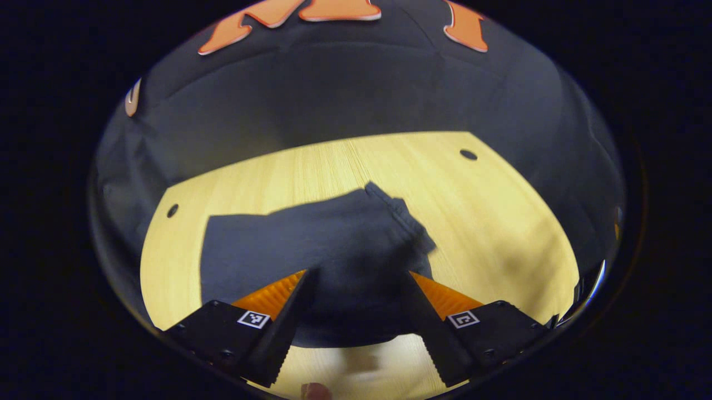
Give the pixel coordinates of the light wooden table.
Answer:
[501, 221]

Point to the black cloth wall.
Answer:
(356,94)

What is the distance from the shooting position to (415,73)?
16.2 centimetres

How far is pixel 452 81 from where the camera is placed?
173 millimetres
